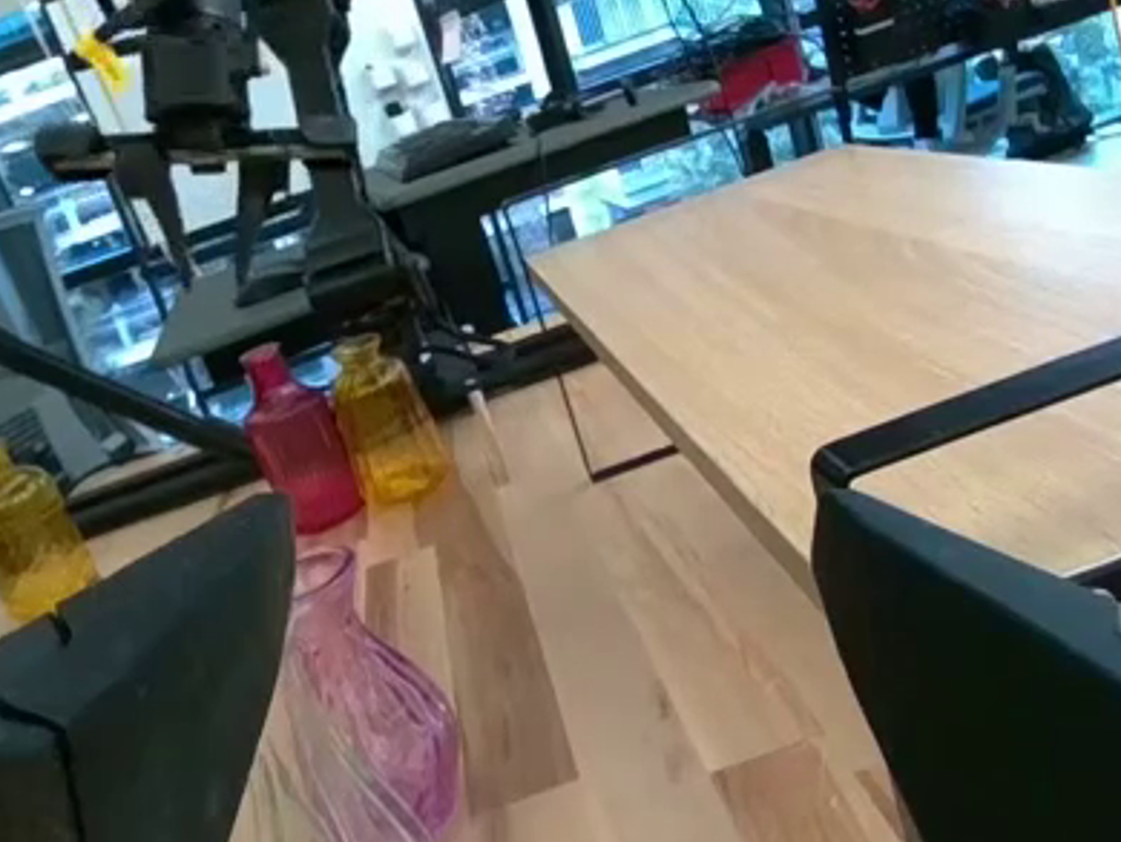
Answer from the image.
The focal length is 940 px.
Before the grasp: does the red vase at <300, 452> fit within a 0.086 m grip aperture? True or false?

True

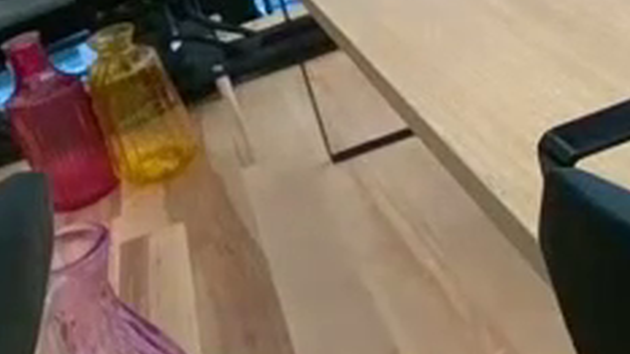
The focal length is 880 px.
Before the grasp: does the yellow vase at <136, 104> fit within a 0.04 m grip aperture? True or false?

False

